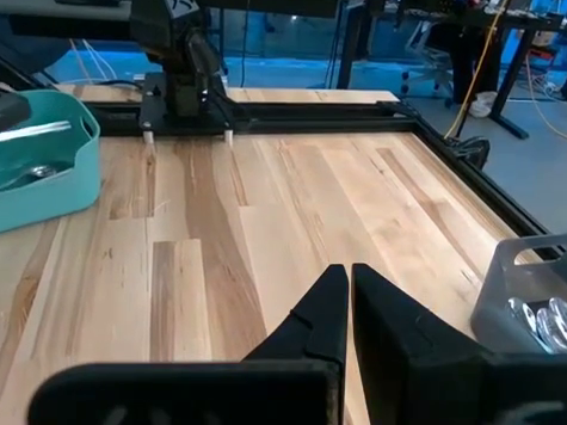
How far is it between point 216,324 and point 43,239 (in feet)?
0.629

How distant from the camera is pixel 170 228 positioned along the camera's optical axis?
1.322 ft

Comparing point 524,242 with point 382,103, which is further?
point 382,103

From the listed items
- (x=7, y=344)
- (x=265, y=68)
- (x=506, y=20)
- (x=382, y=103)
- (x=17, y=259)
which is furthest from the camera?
(x=265, y=68)

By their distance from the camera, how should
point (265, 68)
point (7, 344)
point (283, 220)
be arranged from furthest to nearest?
1. point (265, 68)
2. point (283, 220)
3. point (7, 344)

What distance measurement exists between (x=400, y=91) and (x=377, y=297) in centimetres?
345.9

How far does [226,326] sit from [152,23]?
1.186ft

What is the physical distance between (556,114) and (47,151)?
3995mm

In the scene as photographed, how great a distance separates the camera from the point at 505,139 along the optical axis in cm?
275.4

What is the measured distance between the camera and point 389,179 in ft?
1.697

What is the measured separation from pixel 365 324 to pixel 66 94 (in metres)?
0.461

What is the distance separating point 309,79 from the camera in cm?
318.8

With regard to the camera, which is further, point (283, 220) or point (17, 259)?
point (283, 220)

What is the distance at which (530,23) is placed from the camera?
2285 millimetres

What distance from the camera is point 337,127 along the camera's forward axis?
618mm

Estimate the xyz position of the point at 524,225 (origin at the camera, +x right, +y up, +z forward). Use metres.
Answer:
(0.284, -0.015, 0.434)

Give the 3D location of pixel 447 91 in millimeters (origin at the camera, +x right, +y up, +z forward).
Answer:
(1421, 1052, 3260)

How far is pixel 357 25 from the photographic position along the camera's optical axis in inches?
95.09

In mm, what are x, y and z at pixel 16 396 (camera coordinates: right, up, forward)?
(-172, -119, 262)

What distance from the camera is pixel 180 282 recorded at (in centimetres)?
34.9

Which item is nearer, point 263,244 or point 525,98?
point 263,244

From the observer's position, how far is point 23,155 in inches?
17.88

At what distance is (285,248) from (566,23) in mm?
2967
